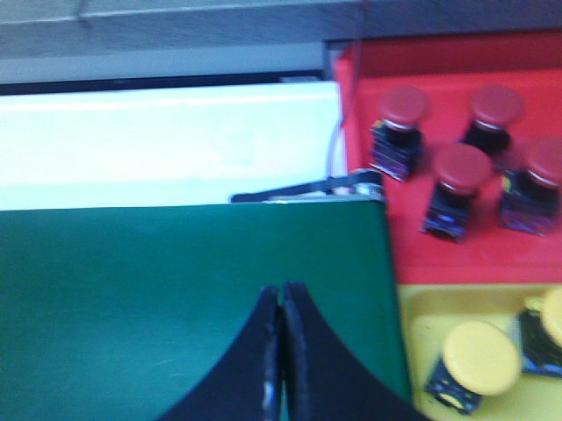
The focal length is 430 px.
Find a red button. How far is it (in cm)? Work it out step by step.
Pixel: (461, 166)
Edges: (441, 149), (481, 183)
Span in pixels = √((481 - 441)² + (183 - 149)²) = 52 px
Physical span ≈ 3.5 cm
Distance = focal length · physical span / span in pixels = 430 · 3.5 / 52 = 28.9 cm
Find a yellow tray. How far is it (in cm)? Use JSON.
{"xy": [432, 307], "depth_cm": 31.2}
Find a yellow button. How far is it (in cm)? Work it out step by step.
Pixel: (480, 357)
Edges: (457, 381), (504, 334)
Span in pixels = √((504 - 457)² + (381 - 334)²) = 66 px
Physical span ≈ 3.6 cm
Distance = focal length · physical span / span in pixels = 430 · 3.6 / 66 = 23.5 cm
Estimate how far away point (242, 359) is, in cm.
7.9
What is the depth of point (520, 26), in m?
0.387
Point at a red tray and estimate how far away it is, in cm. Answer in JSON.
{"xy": [448, 67], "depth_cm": 43.5}
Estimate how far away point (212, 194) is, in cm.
39.6
